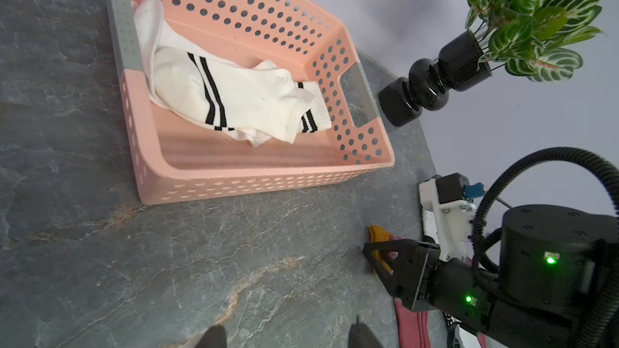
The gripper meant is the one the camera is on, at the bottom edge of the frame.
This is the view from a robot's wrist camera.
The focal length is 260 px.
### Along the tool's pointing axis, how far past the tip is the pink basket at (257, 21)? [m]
Roughly 0.31 m.

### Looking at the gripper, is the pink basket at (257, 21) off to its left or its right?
Left, as far as I can tell.

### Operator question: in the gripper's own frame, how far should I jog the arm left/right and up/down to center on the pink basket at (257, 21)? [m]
Move the gripper 0.03 m left and 0.12 m up.

